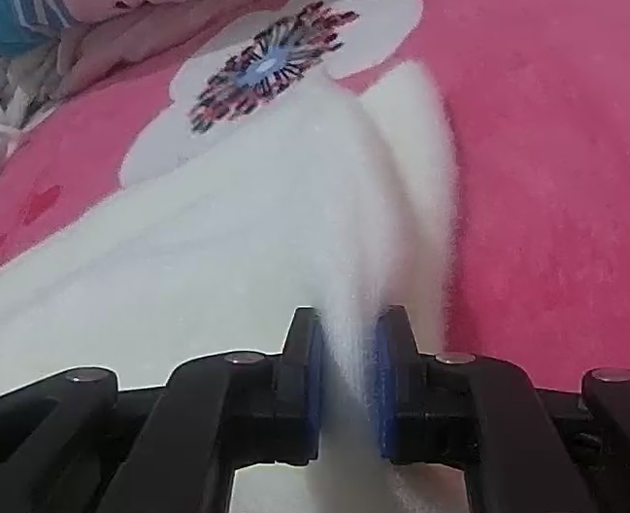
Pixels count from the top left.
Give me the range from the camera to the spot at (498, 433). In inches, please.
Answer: ~3.1 inches.
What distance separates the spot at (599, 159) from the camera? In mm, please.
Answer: ~226 millimetres.
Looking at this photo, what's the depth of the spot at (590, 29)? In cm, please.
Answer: ~28.7 centimetres.
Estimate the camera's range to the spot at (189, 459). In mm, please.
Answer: ~75 millimetres.
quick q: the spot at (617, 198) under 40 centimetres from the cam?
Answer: Yes.
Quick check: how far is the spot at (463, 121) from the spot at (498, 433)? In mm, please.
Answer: ~231 millimetres.
